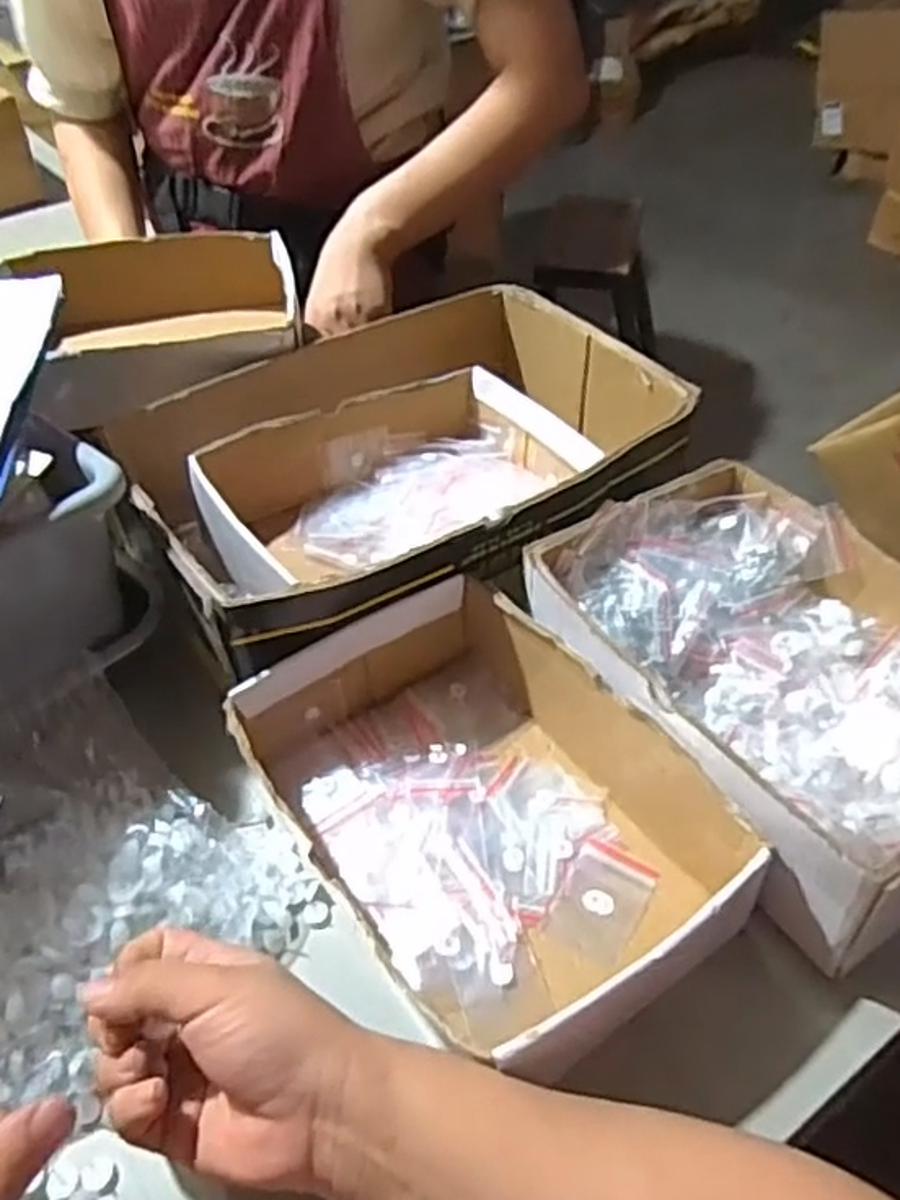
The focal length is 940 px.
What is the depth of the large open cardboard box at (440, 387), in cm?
66.1
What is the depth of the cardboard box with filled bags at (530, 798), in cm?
48.9
